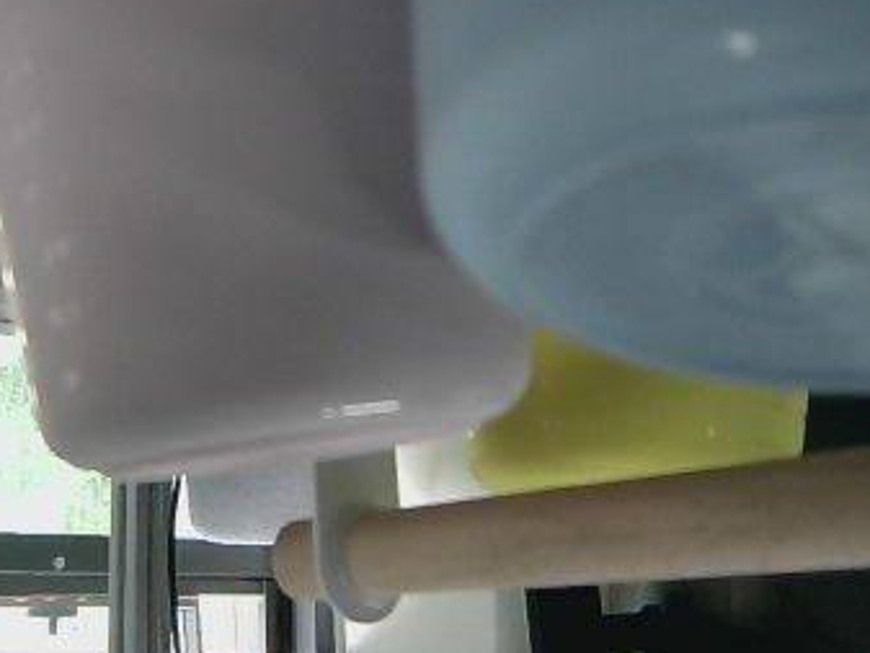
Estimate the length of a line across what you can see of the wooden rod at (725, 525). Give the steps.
True size ≈ 1.3 cm
Edges: (721, 471), (729, 574)
Size in pixels = √((729 - 721)² + (574 - 471)²) = 103 px
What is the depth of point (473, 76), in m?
0.08
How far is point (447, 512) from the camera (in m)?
0.18
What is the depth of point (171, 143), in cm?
11.5
